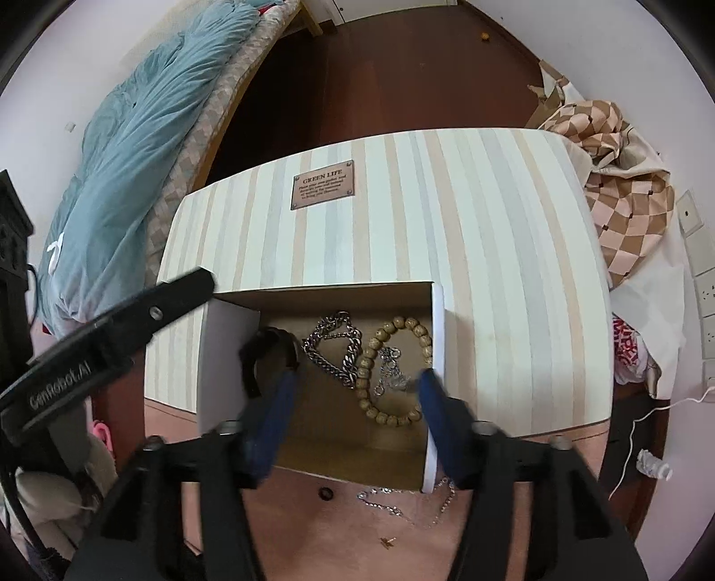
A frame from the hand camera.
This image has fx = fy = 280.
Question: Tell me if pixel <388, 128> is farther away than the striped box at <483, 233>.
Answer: Yes.

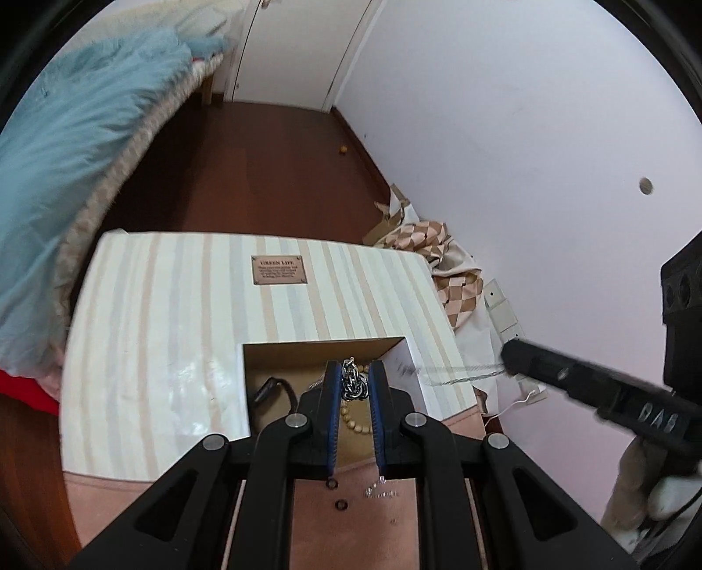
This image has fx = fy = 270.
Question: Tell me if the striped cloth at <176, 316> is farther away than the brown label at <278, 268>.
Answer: No.

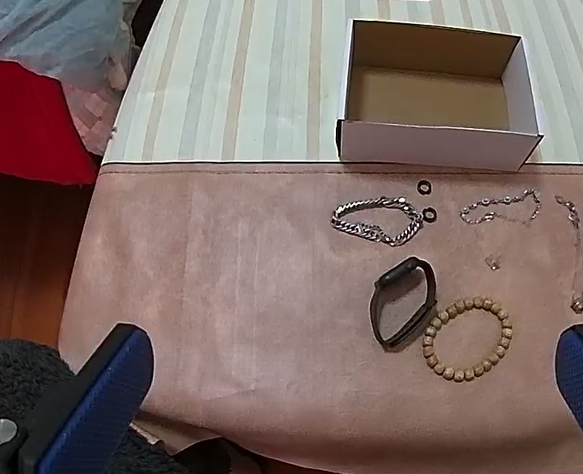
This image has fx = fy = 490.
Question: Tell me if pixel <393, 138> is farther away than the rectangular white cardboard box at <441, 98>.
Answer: No.

